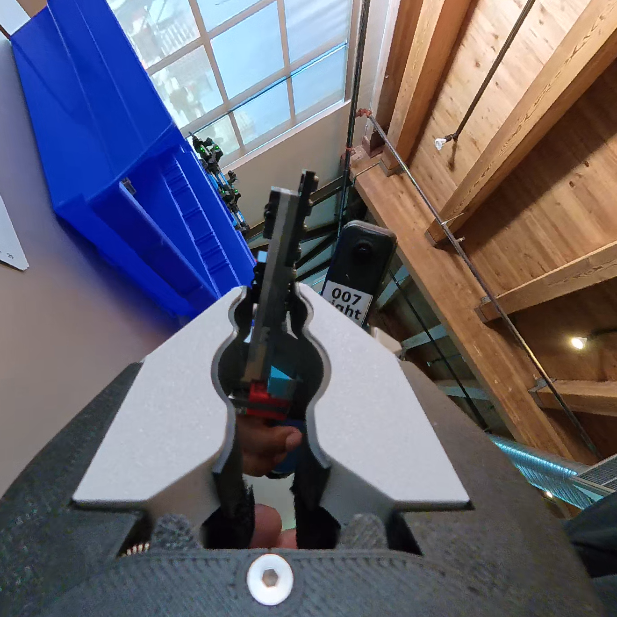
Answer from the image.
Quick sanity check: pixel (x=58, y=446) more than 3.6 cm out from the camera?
Yes.
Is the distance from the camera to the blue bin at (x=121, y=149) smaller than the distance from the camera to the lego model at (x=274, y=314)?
No.
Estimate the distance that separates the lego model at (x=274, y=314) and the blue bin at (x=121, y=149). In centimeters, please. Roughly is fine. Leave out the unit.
19
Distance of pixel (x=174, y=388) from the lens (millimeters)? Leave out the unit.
82
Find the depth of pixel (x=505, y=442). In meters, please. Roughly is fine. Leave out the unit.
4.78
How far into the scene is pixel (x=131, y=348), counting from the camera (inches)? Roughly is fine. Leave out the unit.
10
